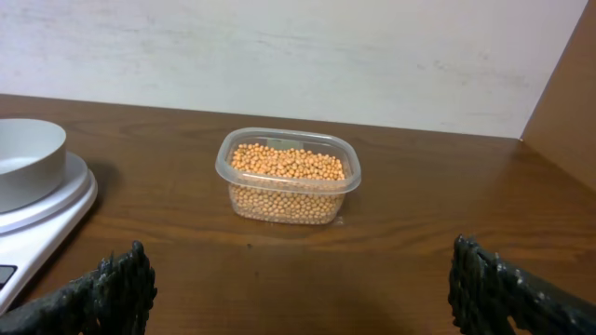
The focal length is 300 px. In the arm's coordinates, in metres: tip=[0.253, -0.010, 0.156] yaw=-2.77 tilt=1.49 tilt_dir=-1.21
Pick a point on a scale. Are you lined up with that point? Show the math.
Scale: pixel (35, 224)
Spot straight below the gripper: below the picture
Error right in the picture ≈ -0.232 m
Error up in the picture ≈ 0.149 m
Picture right, in the arm's axes = (cos(yaw), sin(yaw)) = (cos(-2.77), sin(-2.77)) = (-0.932, -0.363)
Picture up, in the arm's axes = (-sin(yaw), cos(yaw)) = (0.363, -0.932)
Move = error right × picture right + error up × picture up = -0.232 × (-0.932, -0.363) + 0.149 × (0.363, -0.932) = (0.270, -0.055) m
New position = tip + move = (0.253, -0.010) + (0.270, -0.055) = (0.523, -0.065) m
Distance to move = √(0.270² + (-0.055)²) = 0.276 m
Lined up (within 0.02 m)? 0.276 ≥ 0.02, so no
